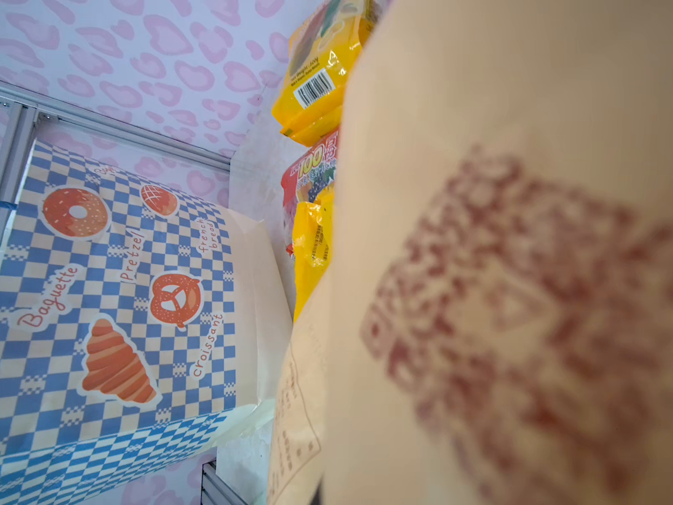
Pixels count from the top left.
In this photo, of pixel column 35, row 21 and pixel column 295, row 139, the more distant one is pixel column 35, row 21.
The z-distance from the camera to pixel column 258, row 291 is 329 millimeters.
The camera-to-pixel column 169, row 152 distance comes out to 792 millimeters.
